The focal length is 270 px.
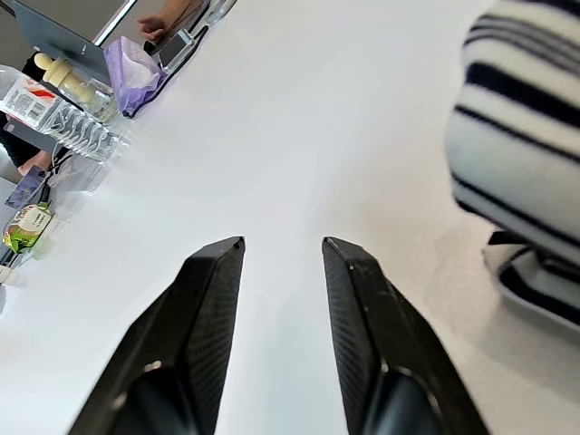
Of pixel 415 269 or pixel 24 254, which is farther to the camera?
pixel 24 254

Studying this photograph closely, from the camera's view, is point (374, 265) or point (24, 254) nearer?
point (374, 265)

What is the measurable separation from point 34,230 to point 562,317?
74.2 cm

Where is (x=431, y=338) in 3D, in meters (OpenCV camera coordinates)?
(0.031, 0.023, 0.061)

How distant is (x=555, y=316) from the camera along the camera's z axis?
2.50 inches

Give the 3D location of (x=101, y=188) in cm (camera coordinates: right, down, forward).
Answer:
(-29.3, -6.9, 42.3)

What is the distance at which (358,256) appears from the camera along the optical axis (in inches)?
3.08

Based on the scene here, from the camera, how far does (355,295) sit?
0.064m

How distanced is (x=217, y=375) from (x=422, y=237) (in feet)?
0.248

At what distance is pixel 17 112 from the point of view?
1.367 ft

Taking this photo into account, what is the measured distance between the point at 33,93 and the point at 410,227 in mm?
596

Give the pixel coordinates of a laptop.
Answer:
(63, 37)

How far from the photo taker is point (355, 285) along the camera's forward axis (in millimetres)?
66

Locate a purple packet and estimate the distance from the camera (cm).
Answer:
[134, 77], 50.7 cm

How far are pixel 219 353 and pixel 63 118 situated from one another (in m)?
0.568

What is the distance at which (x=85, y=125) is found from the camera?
471mm

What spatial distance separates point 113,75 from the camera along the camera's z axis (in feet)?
1.718

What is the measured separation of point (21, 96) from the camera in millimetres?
416
